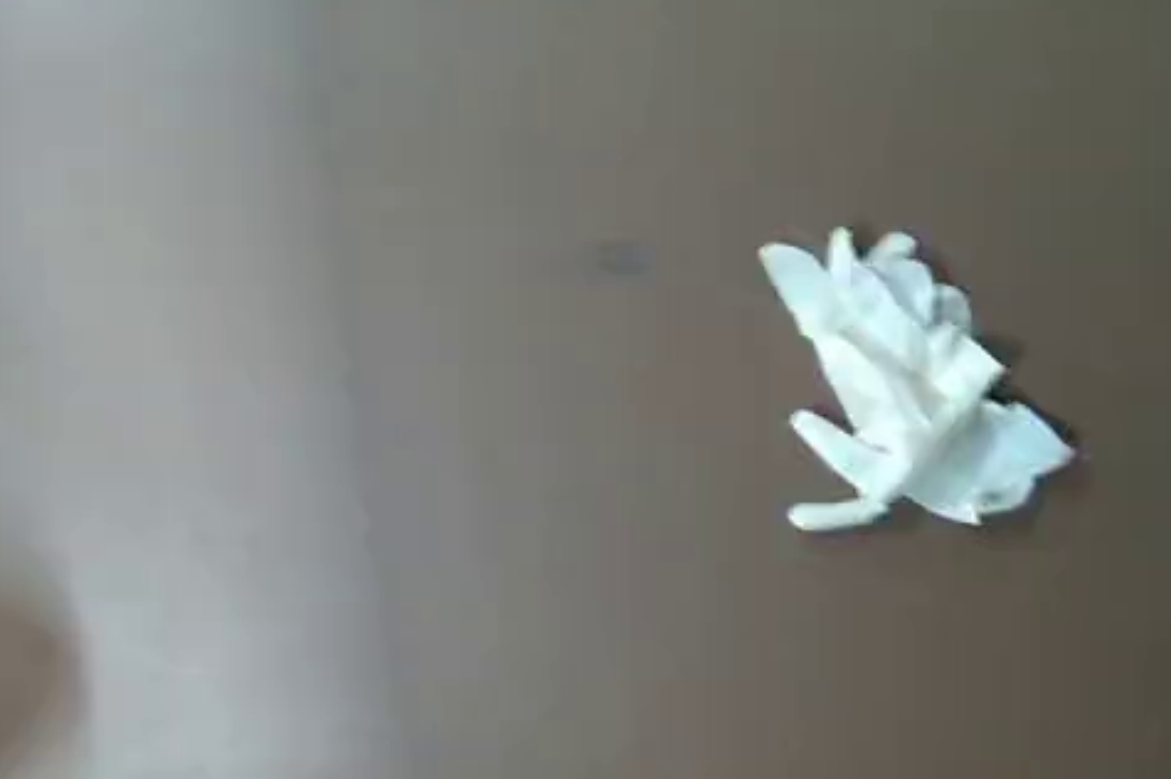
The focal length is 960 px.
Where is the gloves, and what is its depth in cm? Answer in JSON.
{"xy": [918, 393], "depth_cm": 56.7}
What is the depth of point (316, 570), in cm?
60.6
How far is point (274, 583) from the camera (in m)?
0.61
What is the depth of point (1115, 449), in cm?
58.4
